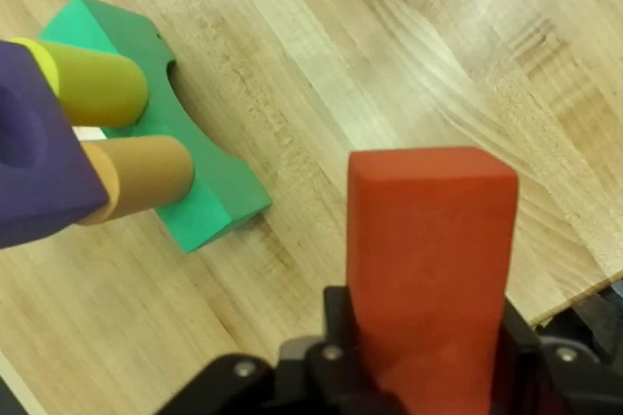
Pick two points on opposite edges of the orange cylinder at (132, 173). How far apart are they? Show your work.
Physical span ≈ 3.6 cm
Edges: (130, 138), (136, 213)
Span in pixels = √((136 - 130)² + (213 - 138)²) = 75 px
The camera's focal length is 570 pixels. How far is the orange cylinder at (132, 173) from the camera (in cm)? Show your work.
Depth = focal length × physical span / span in pixels = 570 × 3.6 / 75 = 27.4 cm
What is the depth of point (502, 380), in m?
0.145
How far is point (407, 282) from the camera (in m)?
0.139
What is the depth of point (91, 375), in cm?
46.8
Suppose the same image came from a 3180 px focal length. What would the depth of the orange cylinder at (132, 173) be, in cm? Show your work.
Depth = focal length × physical span / span in pixels = 3180 × 3.6 / 75 = 152.6 cm
